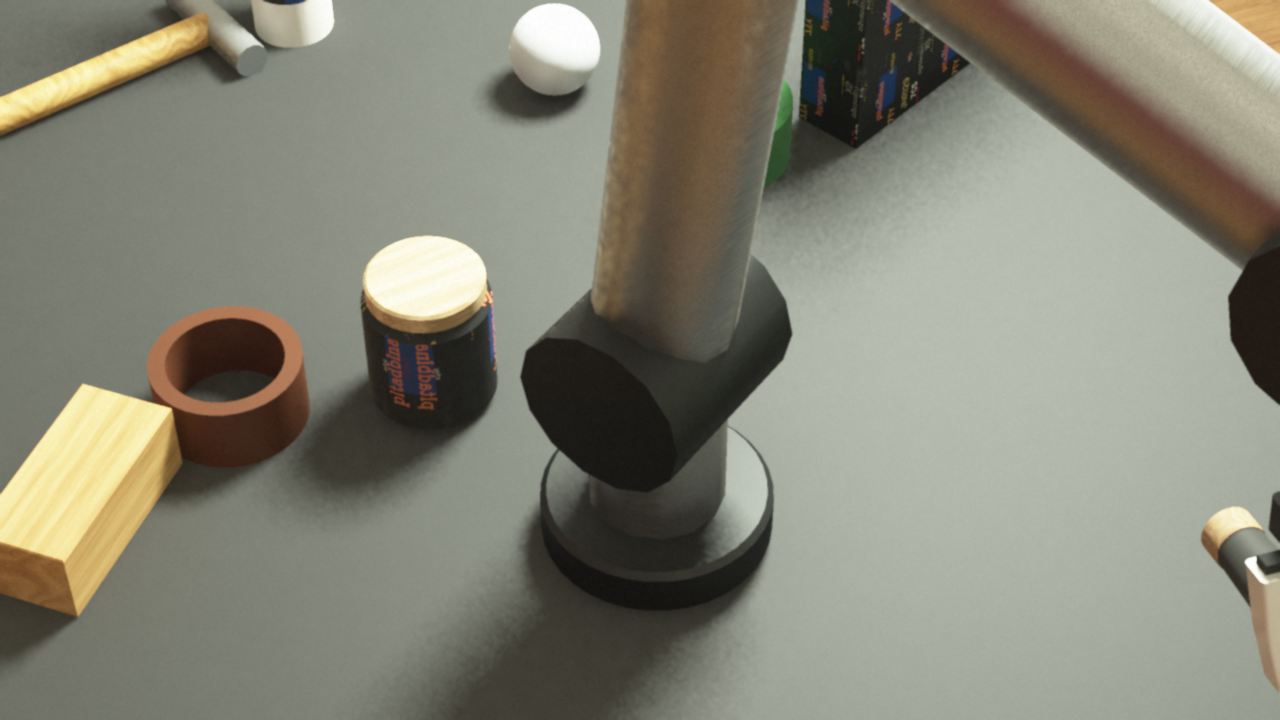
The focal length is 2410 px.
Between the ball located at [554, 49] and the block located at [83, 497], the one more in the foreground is the block.
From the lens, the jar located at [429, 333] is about five feet away.
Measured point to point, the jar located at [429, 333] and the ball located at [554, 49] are one foot apart.
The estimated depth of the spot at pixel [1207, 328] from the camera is five feet.
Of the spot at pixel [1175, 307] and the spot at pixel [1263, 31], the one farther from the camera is the spot at pixel [1263, 31].
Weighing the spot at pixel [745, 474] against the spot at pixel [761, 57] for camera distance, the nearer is the spot at pixel [761, 57].
